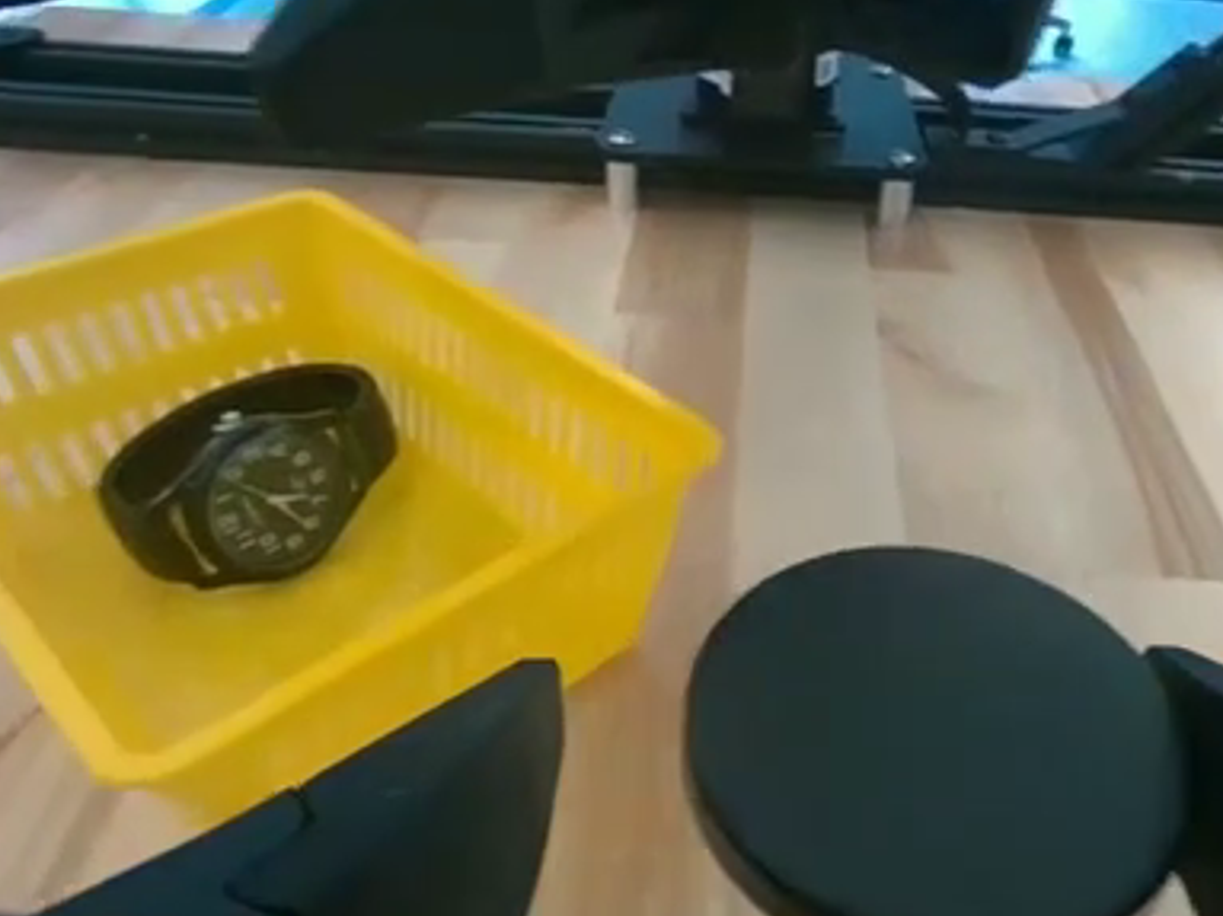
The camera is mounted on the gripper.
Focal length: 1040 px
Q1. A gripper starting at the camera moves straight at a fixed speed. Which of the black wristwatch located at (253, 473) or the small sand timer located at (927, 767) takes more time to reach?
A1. The black wristwatch.

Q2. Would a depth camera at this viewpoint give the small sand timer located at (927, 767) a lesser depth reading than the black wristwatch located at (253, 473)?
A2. Yes.

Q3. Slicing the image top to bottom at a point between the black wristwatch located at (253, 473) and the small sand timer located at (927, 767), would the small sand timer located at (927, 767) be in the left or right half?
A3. Right.

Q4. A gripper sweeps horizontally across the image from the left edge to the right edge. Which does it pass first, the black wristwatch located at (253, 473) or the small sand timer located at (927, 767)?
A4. The black wristwatch.

